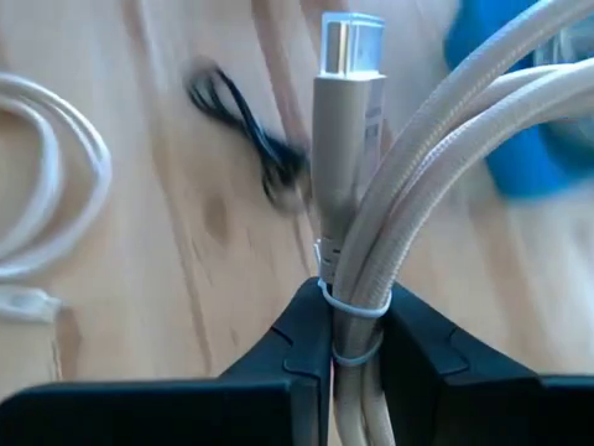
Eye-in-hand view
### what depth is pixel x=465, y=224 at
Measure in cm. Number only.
32.2

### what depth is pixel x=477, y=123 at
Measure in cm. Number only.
7.8

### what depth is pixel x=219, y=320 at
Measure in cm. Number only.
27.4

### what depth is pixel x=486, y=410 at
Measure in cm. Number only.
4.6

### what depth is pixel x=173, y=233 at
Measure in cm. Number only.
28.5

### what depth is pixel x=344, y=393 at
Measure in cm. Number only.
8.9

